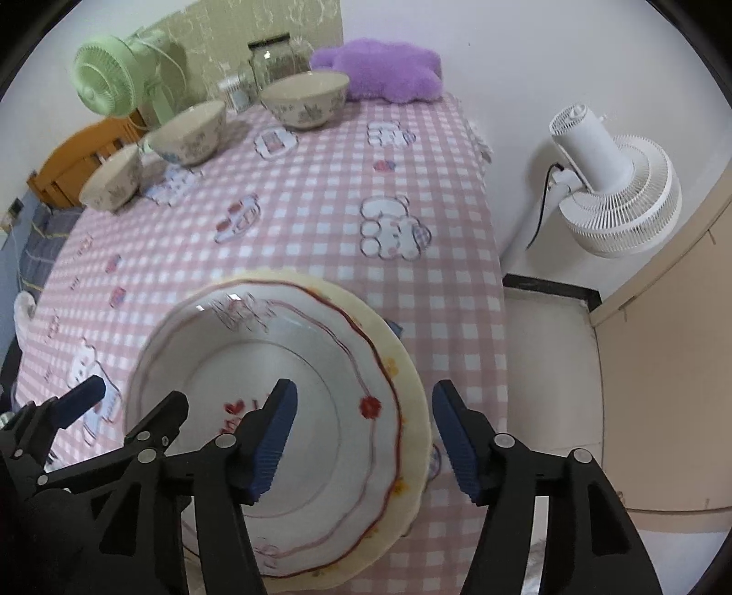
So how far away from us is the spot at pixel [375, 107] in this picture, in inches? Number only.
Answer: 14.1
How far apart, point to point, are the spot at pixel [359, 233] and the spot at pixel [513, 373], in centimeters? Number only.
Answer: 88.7
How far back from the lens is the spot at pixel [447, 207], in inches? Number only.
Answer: 10.0
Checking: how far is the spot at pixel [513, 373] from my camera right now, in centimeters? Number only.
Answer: 88.9
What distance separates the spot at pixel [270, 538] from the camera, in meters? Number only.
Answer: 0.110
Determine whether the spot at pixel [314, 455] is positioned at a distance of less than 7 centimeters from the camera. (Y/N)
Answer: N.
